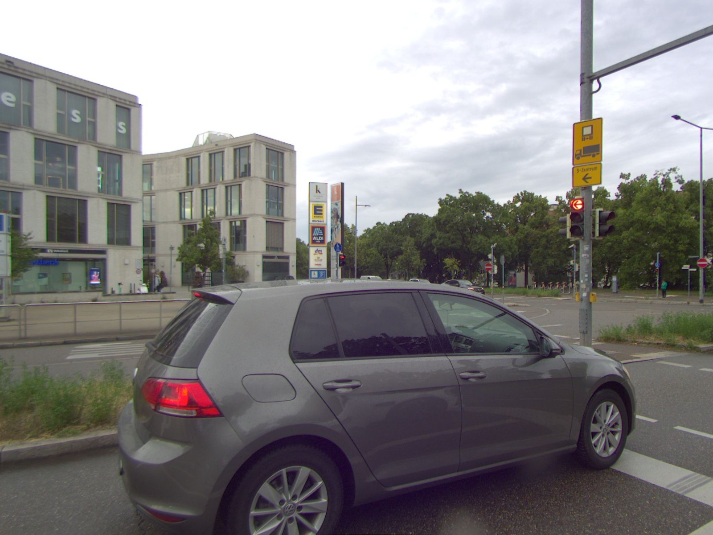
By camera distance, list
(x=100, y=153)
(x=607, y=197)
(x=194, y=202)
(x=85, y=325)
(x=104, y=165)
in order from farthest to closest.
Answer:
(x=607, y=197)
(x=194, y=202)
(x=104, y=165)
(x=100, y=153)
(x=85, y=325)

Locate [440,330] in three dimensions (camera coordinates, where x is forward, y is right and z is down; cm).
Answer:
(380, 73, 52)

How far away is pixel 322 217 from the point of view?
39.7 metres

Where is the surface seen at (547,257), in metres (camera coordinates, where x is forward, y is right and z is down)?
(55.09, 24.29, -1.23)

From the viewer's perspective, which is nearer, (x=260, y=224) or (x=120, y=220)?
(x=120, y=220)

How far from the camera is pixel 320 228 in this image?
39631mm

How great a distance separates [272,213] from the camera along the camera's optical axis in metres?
50.6

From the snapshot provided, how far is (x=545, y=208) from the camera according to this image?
7024 centimetres

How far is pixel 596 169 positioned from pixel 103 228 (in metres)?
37.7

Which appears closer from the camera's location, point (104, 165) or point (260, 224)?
point (104, 165)

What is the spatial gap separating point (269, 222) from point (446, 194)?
2687 centimetres

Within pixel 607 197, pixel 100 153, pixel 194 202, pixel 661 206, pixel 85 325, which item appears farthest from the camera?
pixel 607 197

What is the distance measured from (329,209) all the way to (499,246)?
90.1ft

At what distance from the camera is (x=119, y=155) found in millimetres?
37757

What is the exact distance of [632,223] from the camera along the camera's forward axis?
157 feet

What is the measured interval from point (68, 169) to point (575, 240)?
2498 inches

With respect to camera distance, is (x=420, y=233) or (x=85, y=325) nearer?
(x=85, y=325)

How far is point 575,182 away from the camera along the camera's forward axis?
30.9 ft

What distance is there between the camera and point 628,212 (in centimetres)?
4864

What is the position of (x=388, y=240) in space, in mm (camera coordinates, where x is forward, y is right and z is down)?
(70594, 5198, -4119)

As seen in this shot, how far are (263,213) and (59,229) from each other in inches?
744

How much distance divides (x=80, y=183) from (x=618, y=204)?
54.9 m

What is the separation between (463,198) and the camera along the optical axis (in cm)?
6116
